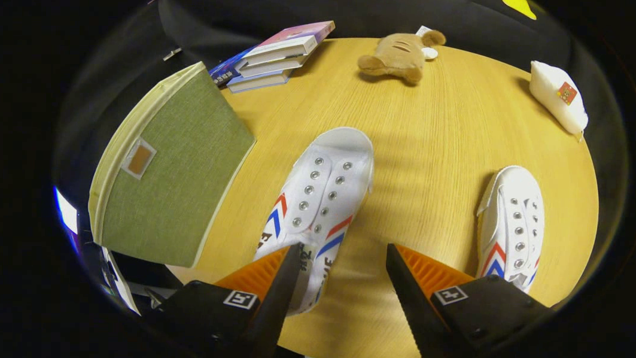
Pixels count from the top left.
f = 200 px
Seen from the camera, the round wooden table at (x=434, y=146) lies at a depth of 0.212 m.
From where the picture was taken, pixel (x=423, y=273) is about 0.089 m away.
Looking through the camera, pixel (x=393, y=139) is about 0.236 m away.
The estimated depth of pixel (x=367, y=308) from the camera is 0.146 m.
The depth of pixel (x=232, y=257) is 0.214 m.
